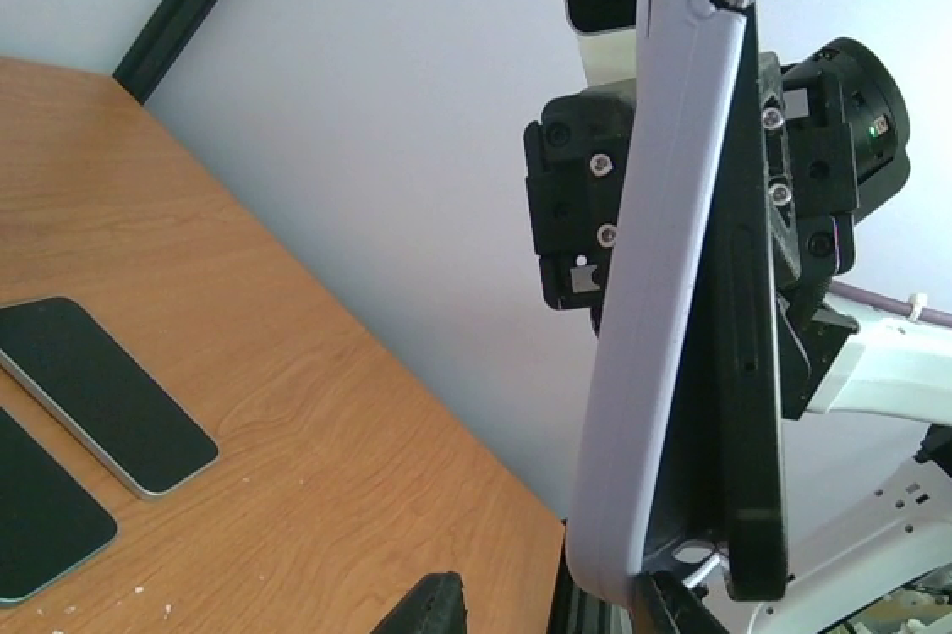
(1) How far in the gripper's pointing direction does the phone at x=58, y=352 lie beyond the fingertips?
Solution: 292 mm forward.
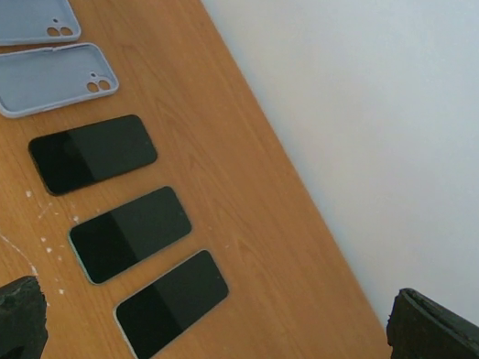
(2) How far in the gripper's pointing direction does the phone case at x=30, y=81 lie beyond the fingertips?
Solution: 349 mm forward.
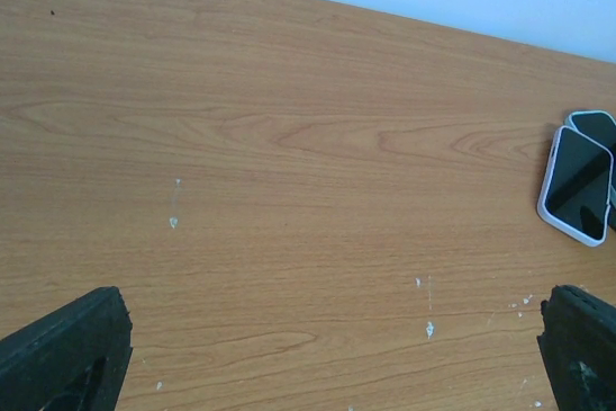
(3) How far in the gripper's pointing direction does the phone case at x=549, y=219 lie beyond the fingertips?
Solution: 322 mm forward.
